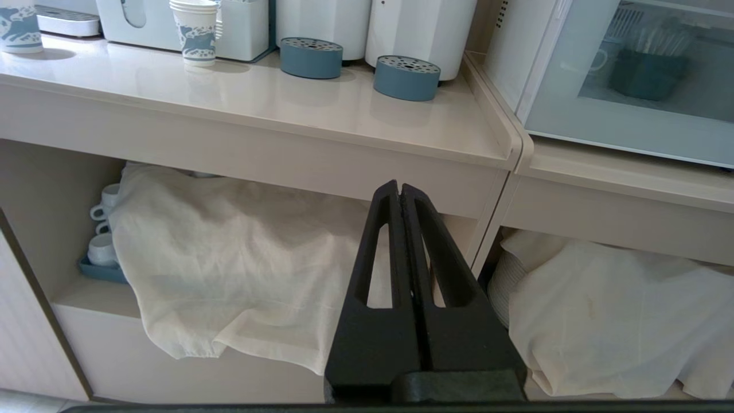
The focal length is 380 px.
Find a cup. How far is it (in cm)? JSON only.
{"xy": [100, 210], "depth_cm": 87.0}
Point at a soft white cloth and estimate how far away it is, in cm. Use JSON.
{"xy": [235, 247], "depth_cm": 78.8}
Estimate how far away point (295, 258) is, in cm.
77.7
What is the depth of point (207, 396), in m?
0.914
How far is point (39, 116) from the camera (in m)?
0.546
